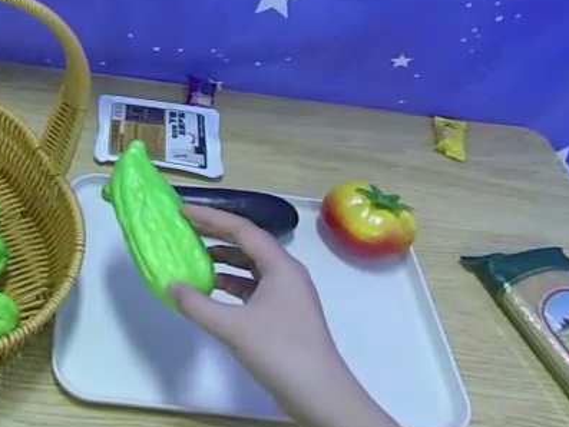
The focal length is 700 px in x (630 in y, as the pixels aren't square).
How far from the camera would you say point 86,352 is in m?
0.515

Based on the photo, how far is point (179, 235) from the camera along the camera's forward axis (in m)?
0.454

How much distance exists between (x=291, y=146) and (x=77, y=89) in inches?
12.64

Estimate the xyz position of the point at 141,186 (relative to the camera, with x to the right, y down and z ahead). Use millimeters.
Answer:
(-89, -17, 458)

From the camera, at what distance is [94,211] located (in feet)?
1.920

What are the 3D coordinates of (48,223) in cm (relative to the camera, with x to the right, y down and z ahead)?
(-18.1, 1.3, 54.6)

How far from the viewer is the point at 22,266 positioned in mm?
543

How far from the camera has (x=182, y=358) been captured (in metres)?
0.547

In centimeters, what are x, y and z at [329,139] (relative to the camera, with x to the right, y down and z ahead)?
(4.5, -8.3, 76.2)

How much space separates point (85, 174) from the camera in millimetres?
605

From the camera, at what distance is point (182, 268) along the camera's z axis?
17.59 inches

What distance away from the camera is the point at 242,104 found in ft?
2.476

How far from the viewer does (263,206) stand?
0.620 meters
